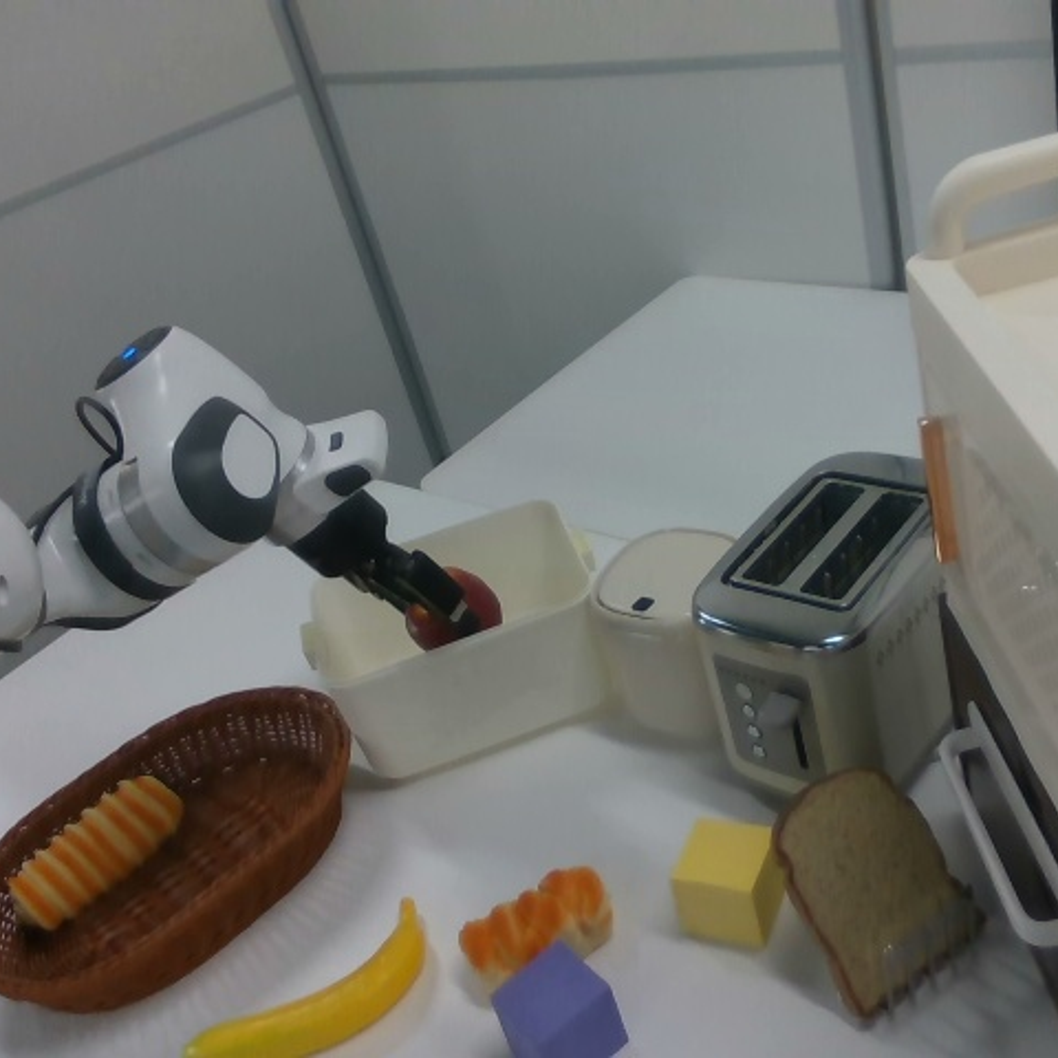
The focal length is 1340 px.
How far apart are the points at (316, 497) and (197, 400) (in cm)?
11.9
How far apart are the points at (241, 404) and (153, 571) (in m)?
0.138
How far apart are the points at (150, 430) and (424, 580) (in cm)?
24.7
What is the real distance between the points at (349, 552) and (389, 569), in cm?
3.6
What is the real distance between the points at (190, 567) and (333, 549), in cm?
14.6
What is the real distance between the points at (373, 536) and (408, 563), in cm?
3.6
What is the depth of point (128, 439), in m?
0.912
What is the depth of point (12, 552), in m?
0.702
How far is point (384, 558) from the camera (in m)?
1.068
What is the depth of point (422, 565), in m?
1.055
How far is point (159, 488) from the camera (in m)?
0.883
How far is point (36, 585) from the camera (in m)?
0.719
